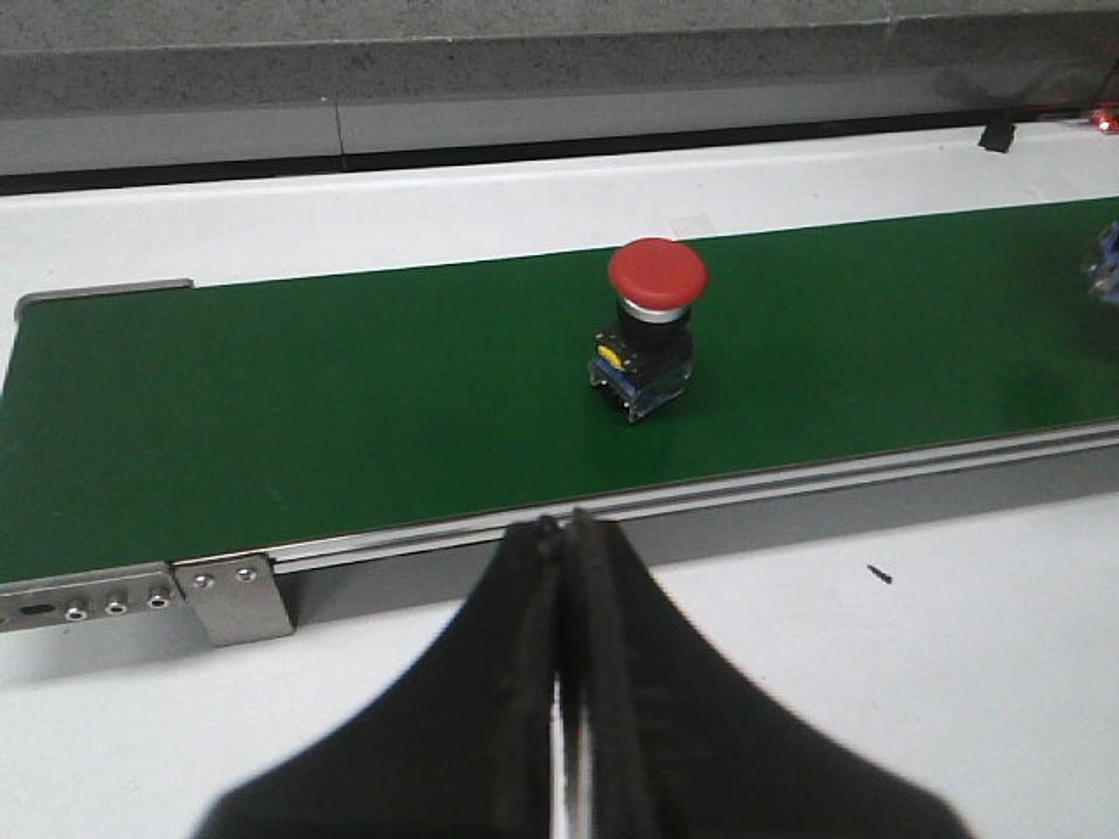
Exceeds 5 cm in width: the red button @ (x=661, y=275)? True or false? False.
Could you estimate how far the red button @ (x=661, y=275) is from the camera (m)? The camera is 0.330 m from the red button @ (x=661, y=275).
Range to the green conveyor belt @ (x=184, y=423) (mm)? Its depth is about 362 mm.
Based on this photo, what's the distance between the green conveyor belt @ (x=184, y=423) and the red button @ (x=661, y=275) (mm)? ~208 mm
